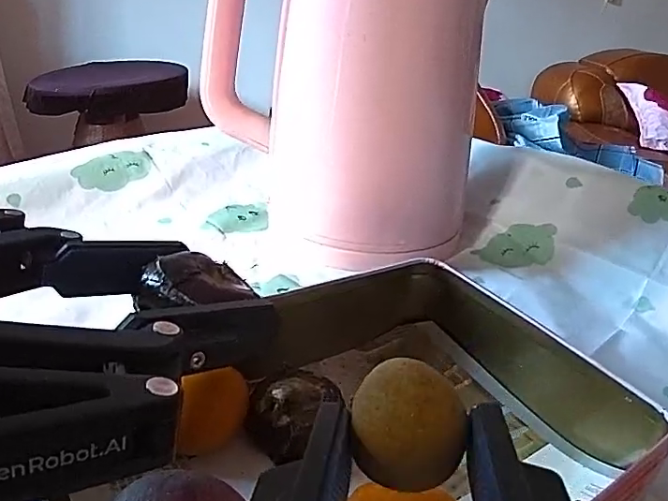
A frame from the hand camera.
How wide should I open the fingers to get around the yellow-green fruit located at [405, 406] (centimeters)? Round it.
2 cm
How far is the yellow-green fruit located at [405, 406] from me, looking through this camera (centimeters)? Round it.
11 cm
